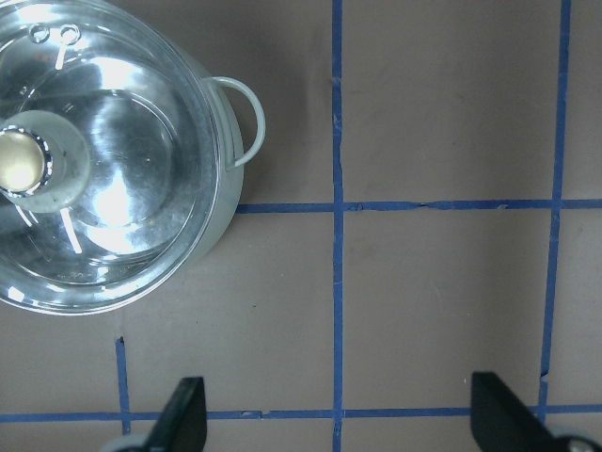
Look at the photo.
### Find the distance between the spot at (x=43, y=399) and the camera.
About 0.504 m

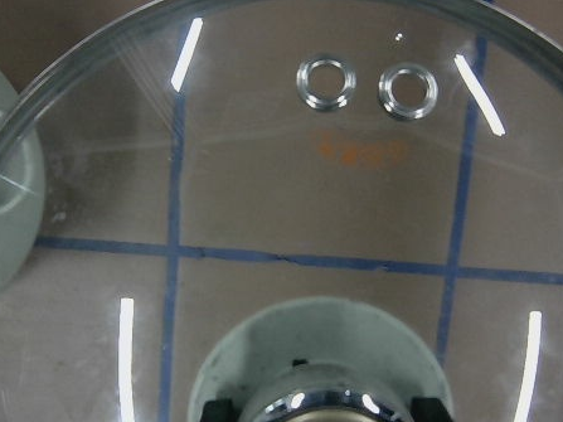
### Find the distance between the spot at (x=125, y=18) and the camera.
About 0.161 m

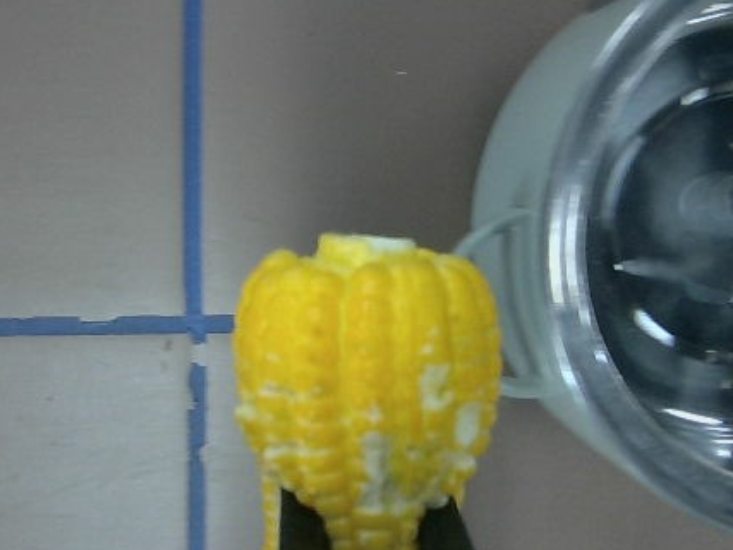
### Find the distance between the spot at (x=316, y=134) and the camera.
About 0.419 m

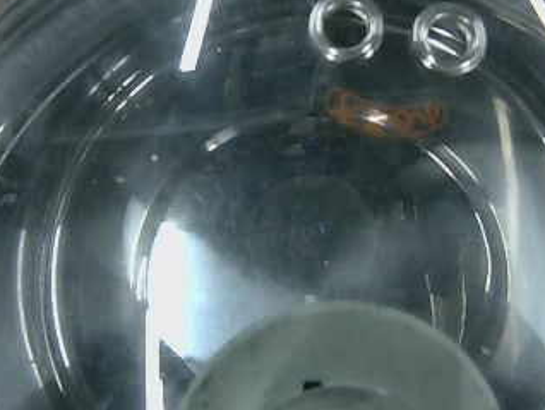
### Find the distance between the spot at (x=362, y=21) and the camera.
About 0.215 m

